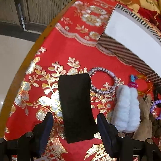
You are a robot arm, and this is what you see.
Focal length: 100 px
I'd like to know the width of the black fuzzy hair clip at (76, 107). Answer in centimeters. Format: JSON Answer: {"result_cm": 4.4}
What's the distance to the red desk cloth at (49, 52) from the camera position (centimeters)? Format: JSON Answer: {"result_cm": 17.3}
How far off is the red desk cloth at (49, 52) from the black fuzzy hair clip at (76, 107) (centimeters)? Format: JSON Answer: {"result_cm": 10.9}
